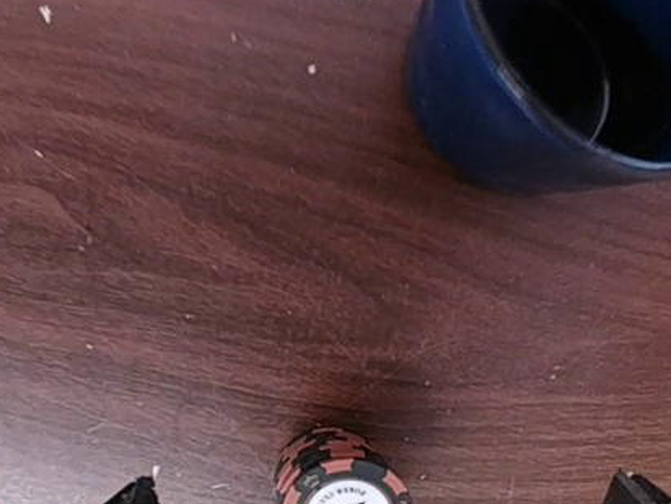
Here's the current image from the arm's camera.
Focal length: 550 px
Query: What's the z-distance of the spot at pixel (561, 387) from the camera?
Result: 7.4 in
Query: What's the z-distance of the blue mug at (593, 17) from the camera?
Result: 6.7 in
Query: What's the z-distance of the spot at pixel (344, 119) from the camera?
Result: 7.2 in
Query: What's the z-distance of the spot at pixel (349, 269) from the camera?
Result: 7.2 in
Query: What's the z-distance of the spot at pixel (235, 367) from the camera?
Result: 7.2 in
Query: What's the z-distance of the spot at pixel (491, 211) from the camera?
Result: 7.3 in
